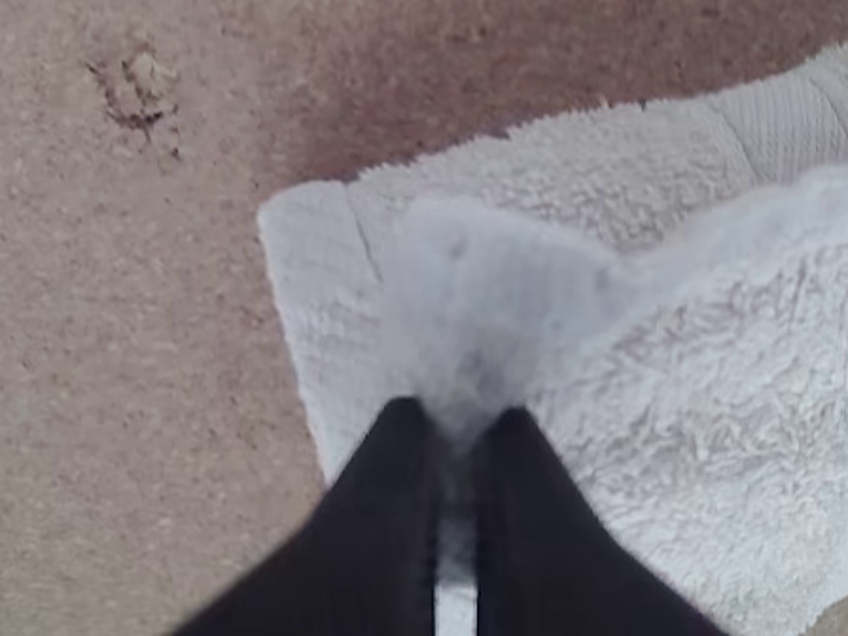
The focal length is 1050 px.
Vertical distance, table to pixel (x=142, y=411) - 0.0 cm
